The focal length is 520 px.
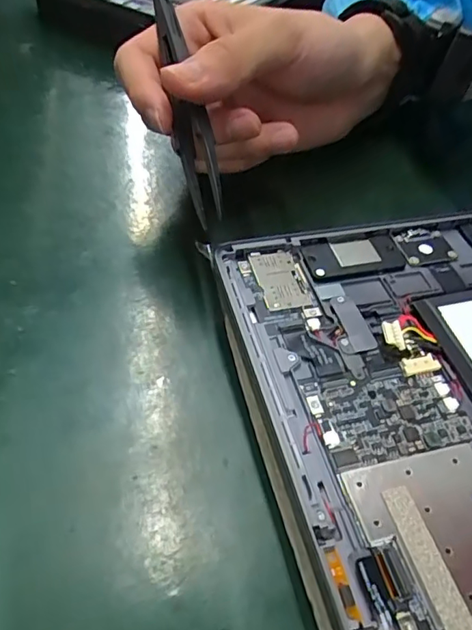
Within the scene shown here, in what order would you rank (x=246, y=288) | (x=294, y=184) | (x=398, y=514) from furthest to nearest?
(x=294, y=184), (x=246, y=288), (x=398, y=514)

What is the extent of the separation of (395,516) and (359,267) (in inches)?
3.58

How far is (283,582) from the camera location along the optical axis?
14.4cm

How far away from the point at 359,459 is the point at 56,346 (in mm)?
112

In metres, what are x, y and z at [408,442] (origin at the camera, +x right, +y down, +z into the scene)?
(0.048, 0.035, 0.147)

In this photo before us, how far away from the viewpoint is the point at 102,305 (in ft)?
0.663

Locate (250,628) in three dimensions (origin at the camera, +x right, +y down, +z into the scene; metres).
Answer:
(0.004, 0.081, 0.137)

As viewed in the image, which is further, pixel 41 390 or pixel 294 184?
pixel 294 184

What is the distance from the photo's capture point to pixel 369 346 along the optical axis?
168 millimetres

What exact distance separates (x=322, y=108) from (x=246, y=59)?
0.225 feet

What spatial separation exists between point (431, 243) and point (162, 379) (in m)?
0.116

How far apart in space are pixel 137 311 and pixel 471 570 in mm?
136

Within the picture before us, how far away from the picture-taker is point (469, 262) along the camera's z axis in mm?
200

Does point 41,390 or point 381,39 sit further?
point 381,39

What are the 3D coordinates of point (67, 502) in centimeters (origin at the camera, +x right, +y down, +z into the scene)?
(-4.9, 5.5, 15.2)

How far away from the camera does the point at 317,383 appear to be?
0.158 meters

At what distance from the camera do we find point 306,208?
30.7cm

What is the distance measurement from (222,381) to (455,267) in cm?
9.9

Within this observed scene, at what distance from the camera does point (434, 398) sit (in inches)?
6.19

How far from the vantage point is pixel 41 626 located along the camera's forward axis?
0.131 meters

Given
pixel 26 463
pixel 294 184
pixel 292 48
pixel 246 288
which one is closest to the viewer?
pixel 26 463

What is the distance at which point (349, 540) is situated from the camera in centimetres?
12.8
